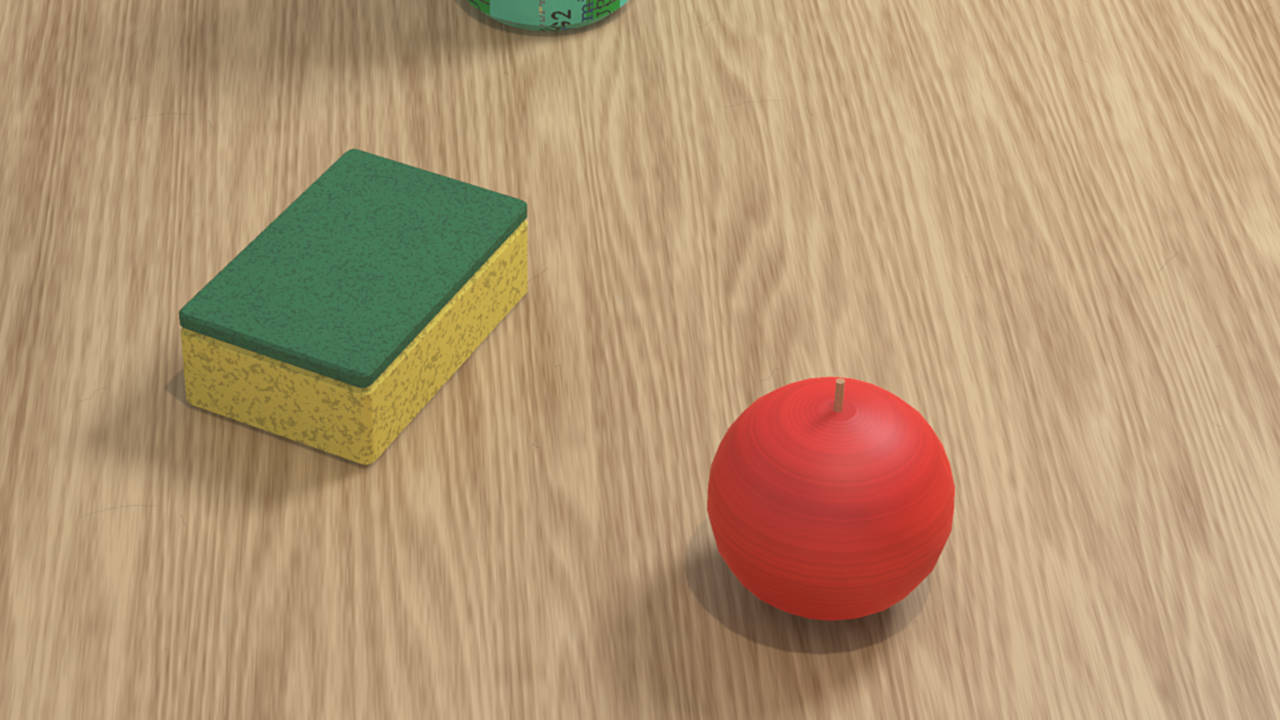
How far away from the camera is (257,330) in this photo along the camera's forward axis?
889mm

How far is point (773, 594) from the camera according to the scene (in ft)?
2.703

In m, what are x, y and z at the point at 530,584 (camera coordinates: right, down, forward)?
(-0.032, 0.065, 0.857)

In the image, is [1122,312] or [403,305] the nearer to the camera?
[403,305]

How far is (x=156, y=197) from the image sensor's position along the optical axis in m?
1.007

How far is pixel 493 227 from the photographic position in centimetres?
93.5

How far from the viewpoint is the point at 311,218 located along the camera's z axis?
936 millimetres

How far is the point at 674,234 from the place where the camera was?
997 mm

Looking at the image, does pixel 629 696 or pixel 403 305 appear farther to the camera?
pixel 403 305

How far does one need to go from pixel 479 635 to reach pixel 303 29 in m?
0.336

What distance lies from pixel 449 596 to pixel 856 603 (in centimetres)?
12.0

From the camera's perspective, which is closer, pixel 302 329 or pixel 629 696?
pixel 629 696

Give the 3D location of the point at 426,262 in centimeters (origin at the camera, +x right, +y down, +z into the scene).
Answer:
(-6.7, -3.0, 91.9)

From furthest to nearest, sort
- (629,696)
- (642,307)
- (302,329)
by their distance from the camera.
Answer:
(642,307) > (302,329) > (629,696)

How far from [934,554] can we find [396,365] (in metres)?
0.177

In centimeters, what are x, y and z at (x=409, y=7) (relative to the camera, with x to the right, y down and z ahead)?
(-8.7, -13.3, 111.0)

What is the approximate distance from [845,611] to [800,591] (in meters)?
0.016

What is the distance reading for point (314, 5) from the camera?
110.9 centimetres

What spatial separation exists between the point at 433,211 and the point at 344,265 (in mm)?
40

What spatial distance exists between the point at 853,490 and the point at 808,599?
36 millimetres

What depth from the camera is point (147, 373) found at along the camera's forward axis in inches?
36.64

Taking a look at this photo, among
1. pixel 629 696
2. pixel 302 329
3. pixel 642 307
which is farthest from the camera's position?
pixel 642 307

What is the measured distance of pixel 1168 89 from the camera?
3.533ft
